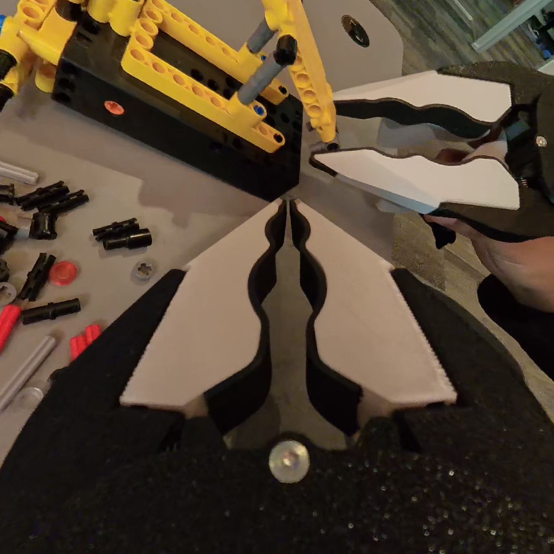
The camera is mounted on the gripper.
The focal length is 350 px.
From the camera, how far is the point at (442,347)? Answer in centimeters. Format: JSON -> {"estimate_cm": 7.5}
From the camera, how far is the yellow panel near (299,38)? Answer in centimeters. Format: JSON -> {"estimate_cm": 11.9}
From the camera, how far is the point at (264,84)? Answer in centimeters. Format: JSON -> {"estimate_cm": 13.0}
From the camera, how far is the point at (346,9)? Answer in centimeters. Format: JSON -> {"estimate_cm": 29.8}
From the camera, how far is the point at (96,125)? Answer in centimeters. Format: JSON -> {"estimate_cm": 14.5}
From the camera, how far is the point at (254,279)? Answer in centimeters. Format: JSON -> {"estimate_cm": 9.4}
